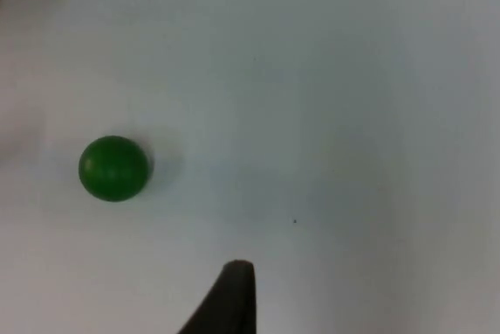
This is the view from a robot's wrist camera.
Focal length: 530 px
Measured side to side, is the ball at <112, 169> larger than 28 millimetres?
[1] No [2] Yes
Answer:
2
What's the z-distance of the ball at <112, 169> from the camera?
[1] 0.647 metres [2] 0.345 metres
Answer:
2
